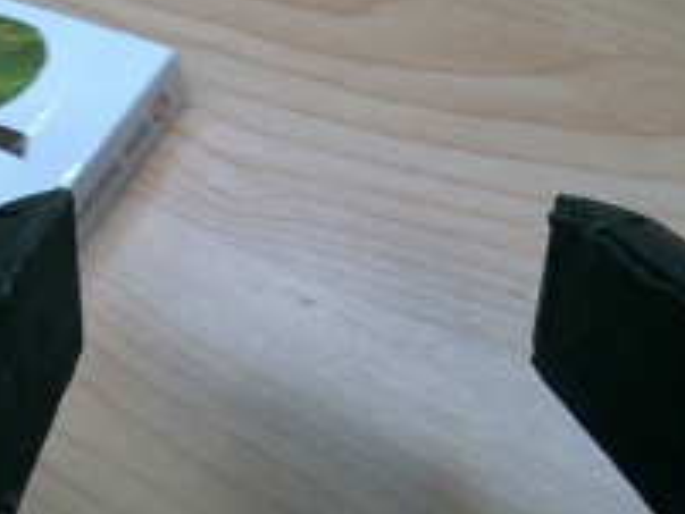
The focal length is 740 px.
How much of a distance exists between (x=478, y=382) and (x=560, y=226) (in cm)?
5.3

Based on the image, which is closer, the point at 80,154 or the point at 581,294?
the point at 581,294

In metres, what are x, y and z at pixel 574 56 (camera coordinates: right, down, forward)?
(0.054, -0.048, 0.181)

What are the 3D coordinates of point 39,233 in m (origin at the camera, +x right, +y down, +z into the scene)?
(-0.034, -0.003, 0.080)

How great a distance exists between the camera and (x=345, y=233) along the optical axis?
0.154 meters

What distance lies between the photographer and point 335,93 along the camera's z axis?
0.173 metres

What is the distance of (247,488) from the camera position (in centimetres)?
12.8

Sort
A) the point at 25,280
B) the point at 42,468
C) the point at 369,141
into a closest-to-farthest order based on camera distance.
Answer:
the point at 25,280 < the point at 42,468 < the point at 369,141

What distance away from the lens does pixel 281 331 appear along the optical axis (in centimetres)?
14.2

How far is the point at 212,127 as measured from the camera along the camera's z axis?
167mm

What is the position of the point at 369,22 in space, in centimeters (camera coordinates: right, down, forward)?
(0.6, -5.9, 18.6)

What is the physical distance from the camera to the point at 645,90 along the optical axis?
0.176 m

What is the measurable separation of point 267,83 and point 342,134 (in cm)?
2.4

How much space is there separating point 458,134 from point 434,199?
0.062 feet

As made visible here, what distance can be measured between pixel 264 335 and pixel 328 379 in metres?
0.015

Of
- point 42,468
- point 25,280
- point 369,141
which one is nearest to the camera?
point 25,280

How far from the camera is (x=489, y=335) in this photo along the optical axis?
5.67 inches

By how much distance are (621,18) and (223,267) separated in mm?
117

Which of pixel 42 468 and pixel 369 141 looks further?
pixel 369 141

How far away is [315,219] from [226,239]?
0.019m

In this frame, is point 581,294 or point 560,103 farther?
point 560,103

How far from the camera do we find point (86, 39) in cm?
15.9

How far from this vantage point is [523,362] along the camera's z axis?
0.141 m
